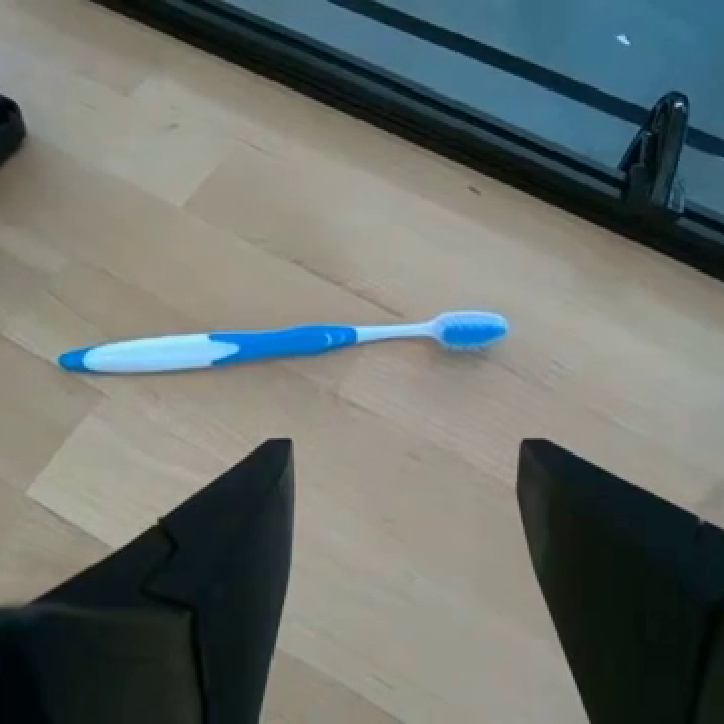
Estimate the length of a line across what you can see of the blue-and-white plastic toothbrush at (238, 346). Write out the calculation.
Actual size ≈ 18.1 cm
Endpoints: (59, 360), (508, 327)
Size in the image = √((508 - 59)² + (360 - 327)²) = 450 px
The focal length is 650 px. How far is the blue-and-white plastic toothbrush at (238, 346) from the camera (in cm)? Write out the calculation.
Distance = focal length × actual size / size in the image = 650 × 18.1 / 450 = 26.1 cm
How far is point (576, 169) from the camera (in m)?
0.316
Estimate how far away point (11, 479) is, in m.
0.238
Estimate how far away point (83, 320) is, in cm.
27.2
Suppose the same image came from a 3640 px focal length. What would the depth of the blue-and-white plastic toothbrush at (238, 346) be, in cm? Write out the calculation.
Distance = focal length × actual size / size in the image = 3640 × 18.1 / 450 = 146.4 cm
